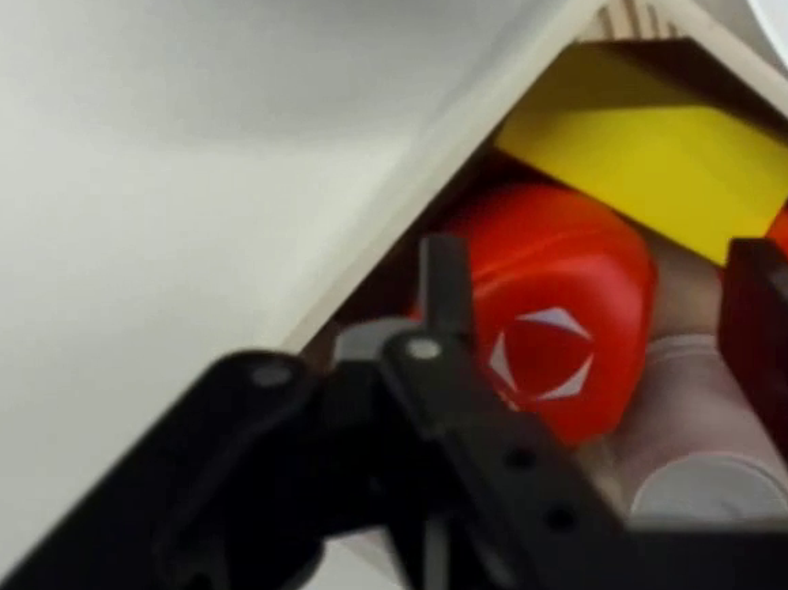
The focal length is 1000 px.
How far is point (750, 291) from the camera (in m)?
0.158
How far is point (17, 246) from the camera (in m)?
0.274
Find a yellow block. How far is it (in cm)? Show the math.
Location: (607, 127)
Endpoints: (621, 212), (685, 90)
Apparent size = √((685 - 621)² + (212 - 90)²) = 138 px
Actual size ≈ 2.9 cm
Distance = focal length × actual size / apparent size = 1000 × 2.9 / 138 = 21.0 cm
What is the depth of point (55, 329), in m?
0.281
